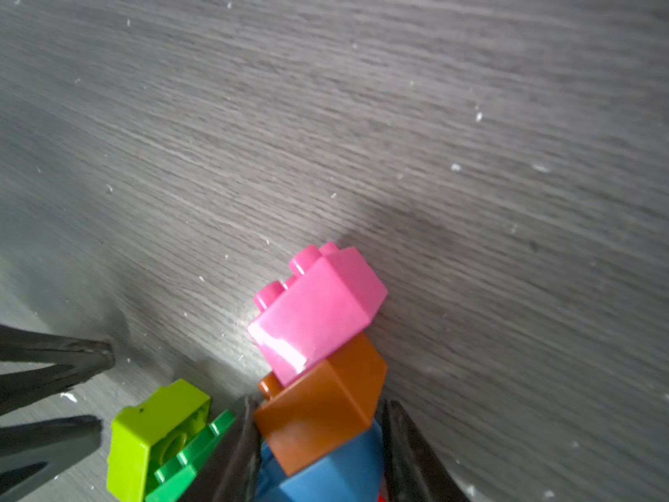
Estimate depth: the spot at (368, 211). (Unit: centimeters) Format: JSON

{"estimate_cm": 9.5}

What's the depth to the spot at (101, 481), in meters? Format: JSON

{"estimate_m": 0.165}

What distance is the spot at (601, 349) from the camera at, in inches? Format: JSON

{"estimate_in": 3.0}

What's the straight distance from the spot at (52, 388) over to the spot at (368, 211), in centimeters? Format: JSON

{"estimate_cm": 15.6}

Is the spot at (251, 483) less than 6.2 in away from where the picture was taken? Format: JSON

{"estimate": true}

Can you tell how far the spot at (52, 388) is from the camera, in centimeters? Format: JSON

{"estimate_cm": 12.2}

